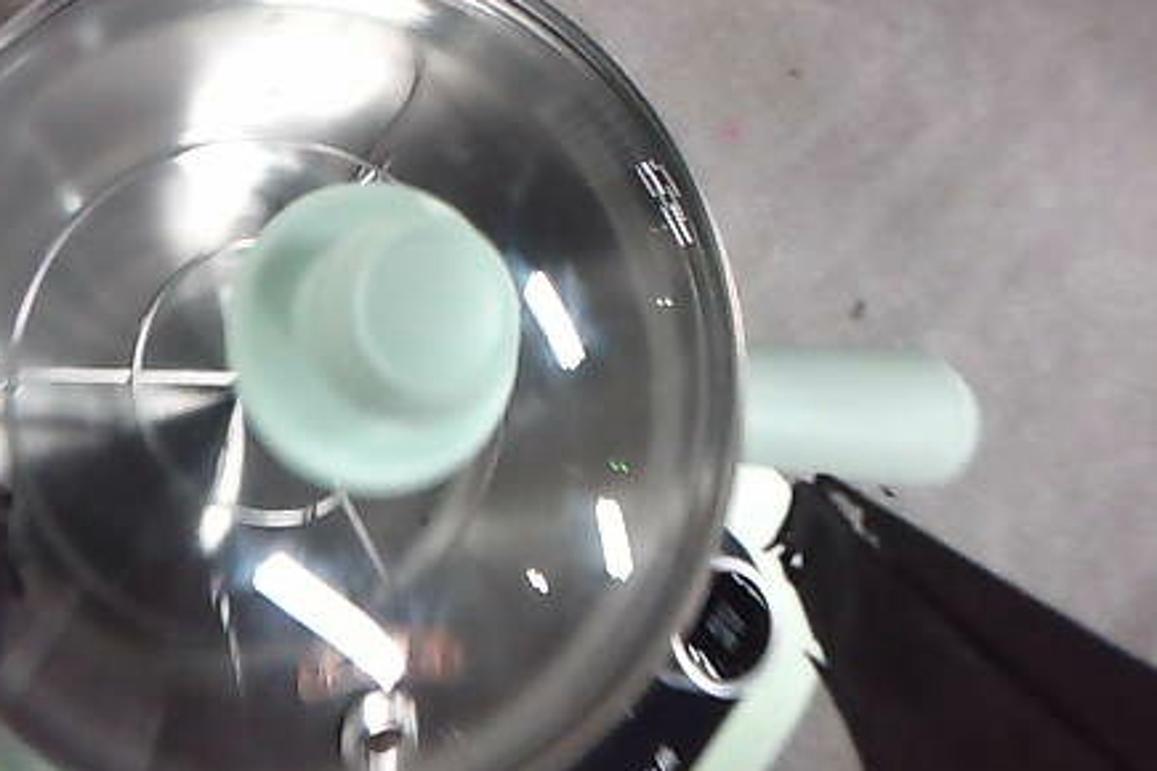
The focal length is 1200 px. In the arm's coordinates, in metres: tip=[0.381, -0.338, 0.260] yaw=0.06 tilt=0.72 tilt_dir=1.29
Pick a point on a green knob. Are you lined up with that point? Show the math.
Green knob: at (371, 333)
Spot straight below the gripper: (267, 561)
Gap right in the image ≈ 0.005 m
Gap up in the image ≈ 0.029 m
Image right, in the arm's axes = (cos(yaw), sin(yaw)) = (cos(0.06), sin(0.06)) = (0.998, 0.060)
Image up, in the arm's axes = (-sin(yaw), cos(yaw)) = (-0.060, 0.998)
Move = gap right × image right + gap up × image up = 0.005 × (0.998, 0.060) + 0.029 × (-0.060, 0.998) = (0.003, 0.029) m
New position = tip + move = (0.381, -0.338) + (0.003, 0.029) = (0.384, -0.309) m
Length of the move = √(0.003² + 0.029²) = 0.029 m
Lined up (within 0.02 m)? 0.029 ≥ 0.02, so no
